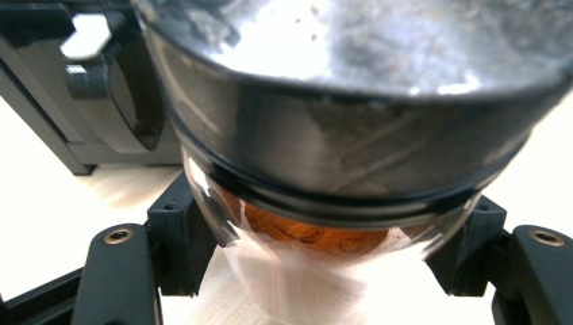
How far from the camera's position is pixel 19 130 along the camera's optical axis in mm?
194

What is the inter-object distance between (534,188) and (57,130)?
0.848ft

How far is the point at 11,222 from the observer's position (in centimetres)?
15.3

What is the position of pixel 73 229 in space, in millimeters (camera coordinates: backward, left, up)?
(-153, 112, -35)

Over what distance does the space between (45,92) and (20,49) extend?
0.065ft

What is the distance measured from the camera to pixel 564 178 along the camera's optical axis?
6.57 inches

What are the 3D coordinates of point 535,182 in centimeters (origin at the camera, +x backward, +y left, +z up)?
(-16.7, -14.3, -1.1)

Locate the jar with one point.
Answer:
[352,148]

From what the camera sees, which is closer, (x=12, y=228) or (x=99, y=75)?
(x=99, y=75)

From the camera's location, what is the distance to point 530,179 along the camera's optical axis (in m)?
0.168

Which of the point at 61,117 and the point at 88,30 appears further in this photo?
the point at 61,117

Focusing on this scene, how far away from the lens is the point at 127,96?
124 mm

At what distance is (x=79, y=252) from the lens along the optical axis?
0.145m

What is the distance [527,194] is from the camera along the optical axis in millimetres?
164

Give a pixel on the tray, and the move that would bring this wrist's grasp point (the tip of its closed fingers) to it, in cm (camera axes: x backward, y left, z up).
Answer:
[61,107], offset (-2.1, 11.4, 3.3)

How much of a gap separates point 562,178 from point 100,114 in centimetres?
23.5

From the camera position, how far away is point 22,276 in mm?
135

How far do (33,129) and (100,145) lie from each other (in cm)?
3.0
